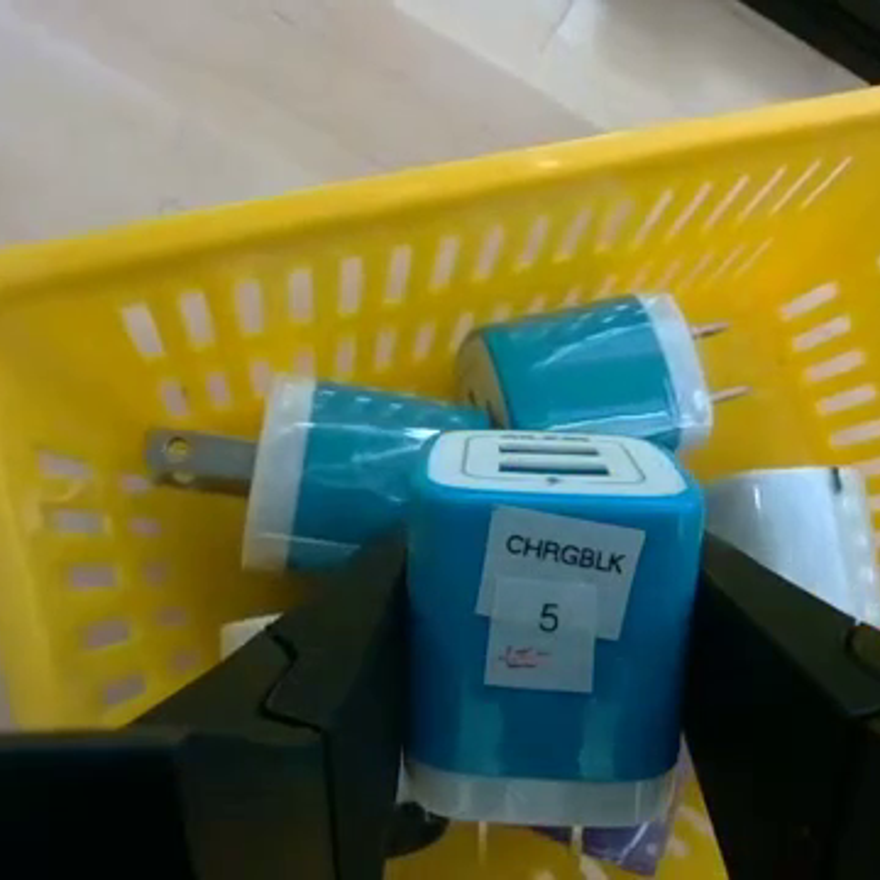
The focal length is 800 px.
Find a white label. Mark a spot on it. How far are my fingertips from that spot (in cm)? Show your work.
Where the fingertips would meet: pixel (552, 568), depth ≈ 10.9 cm
White label: pixel (546, 609), depth ≈ 8.7 cm
Forward = object depth - fingertip depth = 8.7 - 10.9 = -2.2 cm
Right of the fingertips ≈ -0.3 cm
Down from the fingertips ≈ 0.1 cm
Straight-line distance = sqrt(forward^2 + right^2 + down^2) = sqrt((-2.2)^2 + (-0.3)^2 + 0.1^2) = 2.2 cm
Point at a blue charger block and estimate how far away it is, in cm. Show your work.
Pixel: (590, 367)
Opposite edges: (458, 371), (702, 371)
Apparent span = 702 - 458 = 244 px
Physical span ≈ 4.1 cm
Depth = focal length * physical span / apparent span = 800 * 4.1 / 244 = 13.4 cm
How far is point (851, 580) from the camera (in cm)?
12.8
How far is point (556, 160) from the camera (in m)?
0.10
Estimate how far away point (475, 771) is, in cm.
9.0
